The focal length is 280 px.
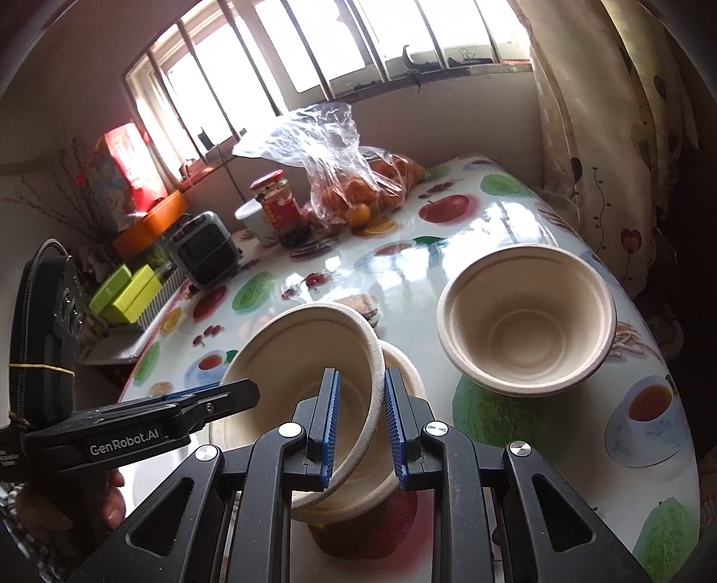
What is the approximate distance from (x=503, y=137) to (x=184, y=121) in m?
0.863

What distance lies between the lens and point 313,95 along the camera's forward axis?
56.9 centimetres

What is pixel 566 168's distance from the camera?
17.17 inches

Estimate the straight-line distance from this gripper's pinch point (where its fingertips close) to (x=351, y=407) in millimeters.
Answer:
49

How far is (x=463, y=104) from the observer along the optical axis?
1.543ft

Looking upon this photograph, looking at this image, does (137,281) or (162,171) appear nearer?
(137,281)

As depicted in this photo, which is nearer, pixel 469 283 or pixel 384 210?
pixel 469 283

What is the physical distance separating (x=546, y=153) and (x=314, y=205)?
559mm

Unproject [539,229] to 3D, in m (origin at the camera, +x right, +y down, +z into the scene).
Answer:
(0.216, -0.089, 0.267)

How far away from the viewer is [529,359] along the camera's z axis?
17.6 cm

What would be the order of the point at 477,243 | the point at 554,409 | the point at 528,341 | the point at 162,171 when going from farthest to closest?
the point at 162,171 > the point at 477,243 > the point at 528,341 > the point at 554,409

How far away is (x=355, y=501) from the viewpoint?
113mm

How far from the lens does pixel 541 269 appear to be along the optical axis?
0.614ft

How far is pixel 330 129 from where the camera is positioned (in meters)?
0.439

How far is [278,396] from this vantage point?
18.9 centimetres

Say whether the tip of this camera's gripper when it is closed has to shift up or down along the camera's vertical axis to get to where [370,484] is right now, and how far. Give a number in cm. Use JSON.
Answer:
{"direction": "down", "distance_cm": 6.6}

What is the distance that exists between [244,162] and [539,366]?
79.0 cm

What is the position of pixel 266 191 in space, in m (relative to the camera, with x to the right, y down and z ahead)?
(-0.152, -0.189, 0.414)

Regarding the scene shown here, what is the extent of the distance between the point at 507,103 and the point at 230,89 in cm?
69.7

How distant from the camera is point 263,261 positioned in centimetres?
49.3

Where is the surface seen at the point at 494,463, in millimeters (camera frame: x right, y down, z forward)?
(40, 46, 64)

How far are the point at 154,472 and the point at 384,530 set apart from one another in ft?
0.920

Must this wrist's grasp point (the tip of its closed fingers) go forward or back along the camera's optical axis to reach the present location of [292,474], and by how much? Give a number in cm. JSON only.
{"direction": "back", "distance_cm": 6.5}

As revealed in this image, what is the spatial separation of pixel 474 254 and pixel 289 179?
0.556 m

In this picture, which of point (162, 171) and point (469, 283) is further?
point (162, 171)

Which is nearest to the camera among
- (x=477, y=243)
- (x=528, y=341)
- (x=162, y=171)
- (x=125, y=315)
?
(x=528, y=341)

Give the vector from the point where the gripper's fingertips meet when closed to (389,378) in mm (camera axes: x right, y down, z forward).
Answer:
(12, -6, -16)
